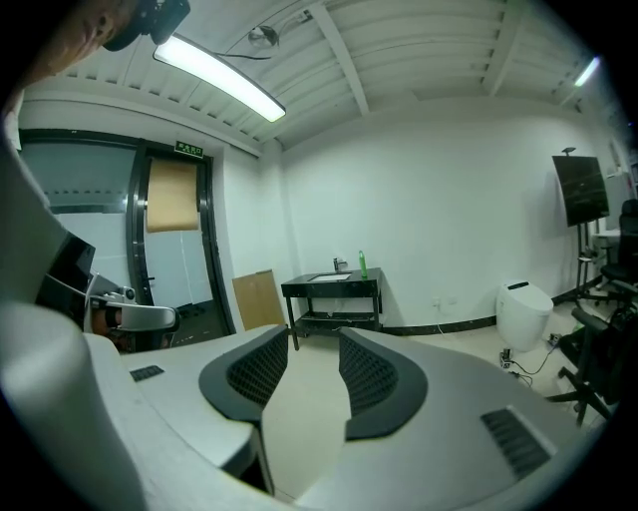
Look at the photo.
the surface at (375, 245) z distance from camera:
5 feet.
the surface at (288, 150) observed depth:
6 feet.
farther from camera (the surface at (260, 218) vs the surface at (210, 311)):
The surface at (260, 218).
